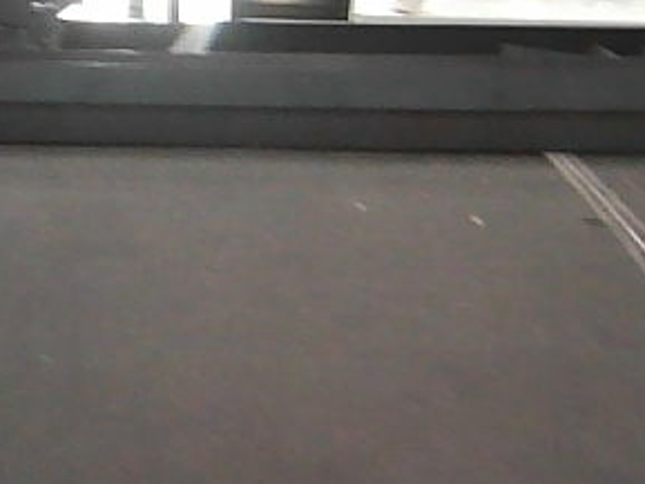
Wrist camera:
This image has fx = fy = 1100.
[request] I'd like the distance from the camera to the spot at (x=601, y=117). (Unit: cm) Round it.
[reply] 104 centimeters
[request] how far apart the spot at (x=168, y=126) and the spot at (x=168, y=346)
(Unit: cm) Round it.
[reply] 45 centimeters
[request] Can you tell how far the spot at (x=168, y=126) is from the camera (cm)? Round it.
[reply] 104 centimeters
